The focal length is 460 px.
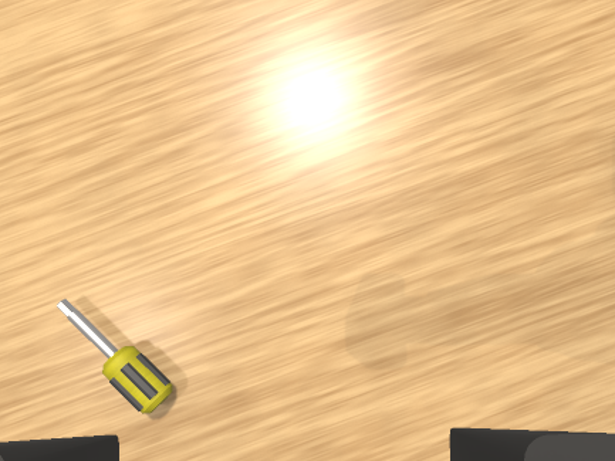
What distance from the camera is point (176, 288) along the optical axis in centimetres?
29.3

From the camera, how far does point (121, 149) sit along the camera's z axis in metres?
0.303

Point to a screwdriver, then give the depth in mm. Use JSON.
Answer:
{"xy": [124, 366], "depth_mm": 265}

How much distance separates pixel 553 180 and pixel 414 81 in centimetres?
11.0

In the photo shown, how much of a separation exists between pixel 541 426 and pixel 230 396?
0.198 metres

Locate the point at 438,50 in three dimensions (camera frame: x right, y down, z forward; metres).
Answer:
(0.085, -0.116, 0.303)

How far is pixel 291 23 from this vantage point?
0.307 meters

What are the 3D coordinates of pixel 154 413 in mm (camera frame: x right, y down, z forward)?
(-97, 117, 286)

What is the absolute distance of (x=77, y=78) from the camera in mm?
308

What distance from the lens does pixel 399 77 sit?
11.88 inches

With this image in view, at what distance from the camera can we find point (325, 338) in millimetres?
287

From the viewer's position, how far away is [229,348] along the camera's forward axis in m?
0.288

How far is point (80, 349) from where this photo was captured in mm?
291

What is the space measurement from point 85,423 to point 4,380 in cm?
5.9

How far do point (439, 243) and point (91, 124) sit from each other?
0.237 meters
